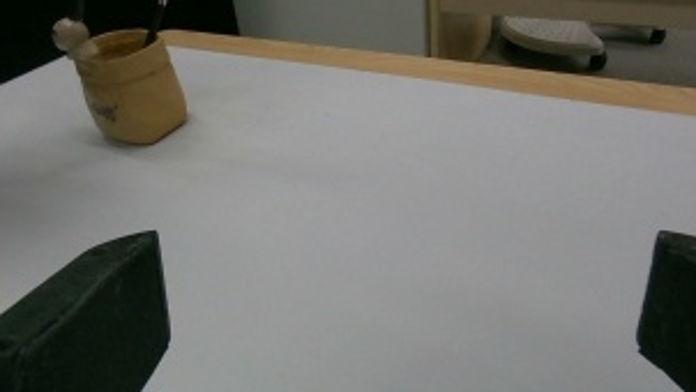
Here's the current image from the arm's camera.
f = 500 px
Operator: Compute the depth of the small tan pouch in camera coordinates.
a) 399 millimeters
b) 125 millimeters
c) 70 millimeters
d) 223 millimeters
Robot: a
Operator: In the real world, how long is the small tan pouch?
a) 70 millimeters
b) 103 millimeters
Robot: b
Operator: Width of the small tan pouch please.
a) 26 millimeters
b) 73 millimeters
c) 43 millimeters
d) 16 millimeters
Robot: b
